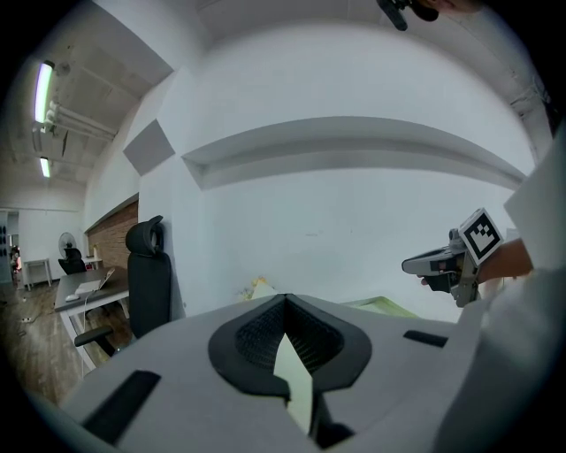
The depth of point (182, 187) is 56 centimeters.
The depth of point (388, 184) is 51 centimeters.
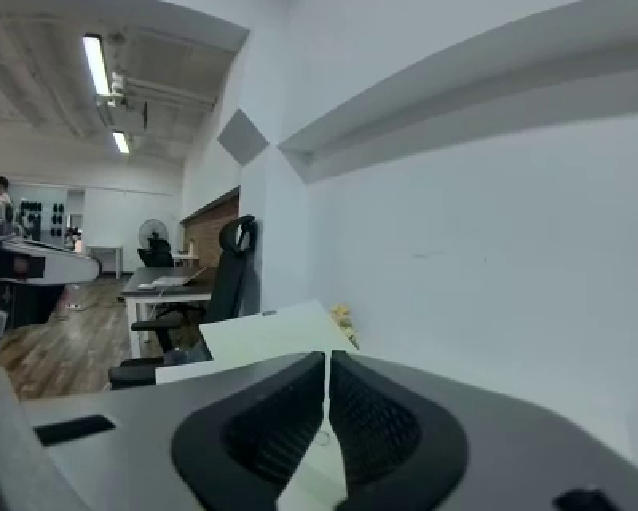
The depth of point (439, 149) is 55 centimeters.
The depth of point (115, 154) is 427 centimeters.
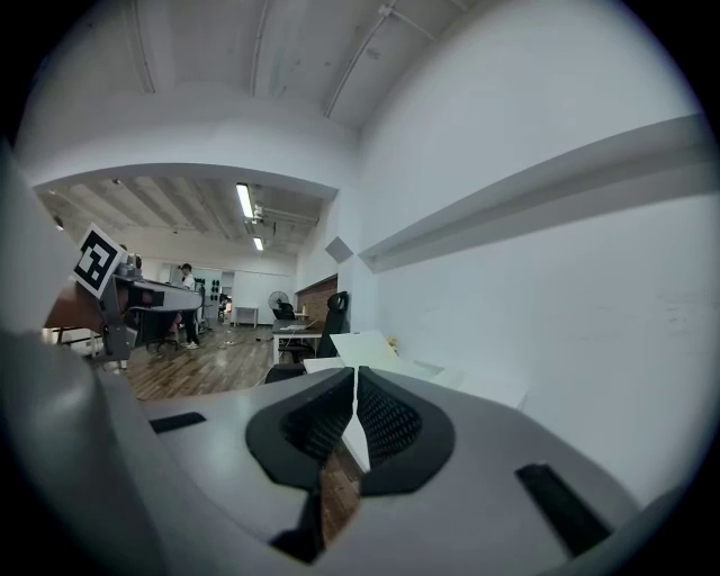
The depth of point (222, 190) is 285 centimeters.
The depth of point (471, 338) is 64 centimeters.
